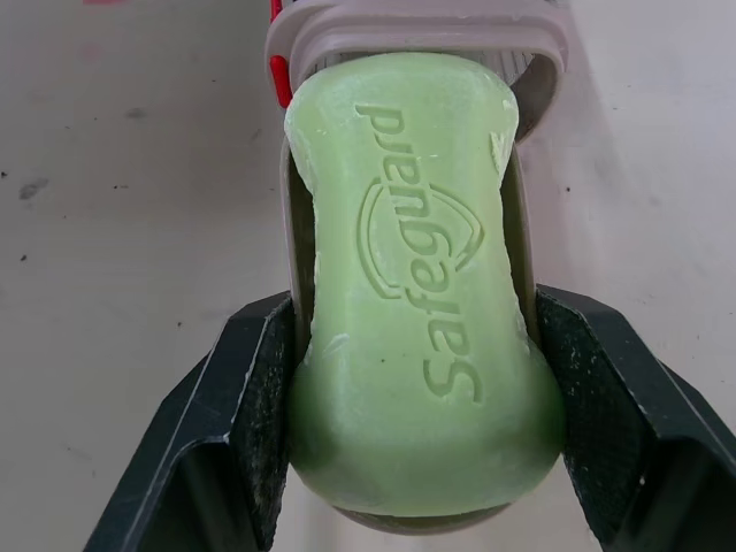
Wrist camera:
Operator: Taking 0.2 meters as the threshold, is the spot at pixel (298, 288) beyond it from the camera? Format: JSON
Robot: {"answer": false}
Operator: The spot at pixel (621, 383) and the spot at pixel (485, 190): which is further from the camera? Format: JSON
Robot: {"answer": "spot at pixel (485, 190)"}
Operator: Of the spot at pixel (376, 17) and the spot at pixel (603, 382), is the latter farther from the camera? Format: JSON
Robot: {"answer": false}
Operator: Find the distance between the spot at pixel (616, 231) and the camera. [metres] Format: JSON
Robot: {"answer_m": 0.142}
